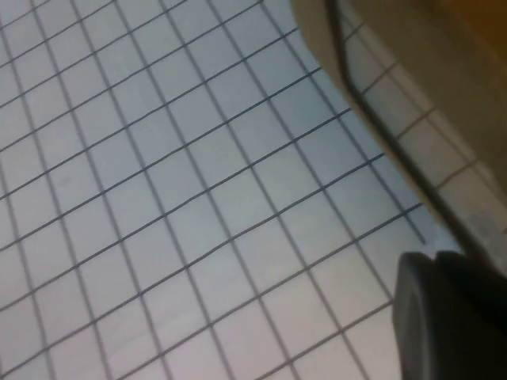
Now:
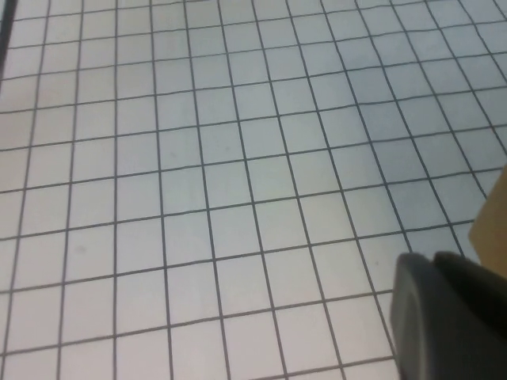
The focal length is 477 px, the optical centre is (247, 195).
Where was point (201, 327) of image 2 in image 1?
[193, 204]
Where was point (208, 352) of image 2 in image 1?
[207, 221]
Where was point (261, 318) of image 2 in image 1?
[242, 176]
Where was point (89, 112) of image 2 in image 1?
[23, 64]
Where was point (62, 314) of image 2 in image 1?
[70, 240]
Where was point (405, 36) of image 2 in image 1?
out of view
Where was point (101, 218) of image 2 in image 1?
[71, 151]
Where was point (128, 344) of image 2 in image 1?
[136, 241]
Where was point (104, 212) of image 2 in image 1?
[72, 144]
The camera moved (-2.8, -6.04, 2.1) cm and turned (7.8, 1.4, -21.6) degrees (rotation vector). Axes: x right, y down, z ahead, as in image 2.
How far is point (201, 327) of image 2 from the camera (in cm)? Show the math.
In image 1: (193, 204)
Lens distortion: small
Without the rotation = (193, 204) rotated by (-7.8, -1.4, 21.6) degrees = (169, 245)
Parallax in y = 245 - 327 = -82 px
Pixels from centre = 245 - 195 = 50 px
Depth = (focal length × move down - pixels from centre × move ahead) / parallax = (477 × (-6.04) - 50 × 2.1) / (-82) = (-2881.08 - 105) / (-82) = -2986.08 / (-82) = 36.4 cm
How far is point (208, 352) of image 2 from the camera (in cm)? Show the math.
In image 1: (207, 221)
Lens distortion: small
Without the rotation = (207, 221) rotated by (-7.8, -1.4, 21.6) degrees = (176, 266)
Parallax in y = 266 - 352 = -86 px
Pixels from centre = 266 - 195 = 71 px
Depth = (focal length × move down - pixels from centre × move ahead) / parallax = (477 × (-6.04) - 71 × 2.1) / (-86) = (-2881.08 - 149.1) / (-86) = -3030.18 / (-86) = 35.2 cm
